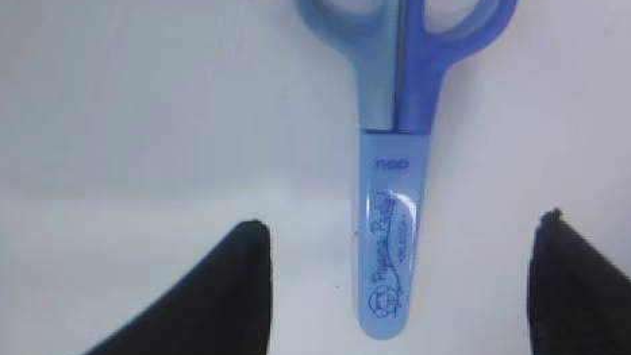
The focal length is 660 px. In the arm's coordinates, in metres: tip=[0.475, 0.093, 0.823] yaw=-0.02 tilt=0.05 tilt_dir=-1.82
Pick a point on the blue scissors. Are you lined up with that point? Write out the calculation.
Blue scissors: pixel (401, 60)
Spot straight below the gripper: (401, 139)
Offset right in the picture ≈ 0.000 m
Offset up in the picture ≈ 0.020 m
Picture right, in the arm's axes = (cos(yaw), sin(yaw)) = (cos(-0.02), sin(-0.02)) = (1.000, -0.020)
Picture up, in the arm's axes = (-sin(yaw), cos(yaw)) = (0.020, 1.000)
Move = offset right · picture right + offset up · picture up = 0.000 · (1.000, -0.020) + 0.020 · (0.020, 1.000) = (0.000, 0.020) m
Target = tip + move = (0.475, 0.093) + (0.000, 0.020) = (0.475, 0.113) m
Distance to move = √(0.000² + 0.020²) = 0.02000 m
Lined up (within 0.02 m)? 0.02000 ≥ 0.02, so no
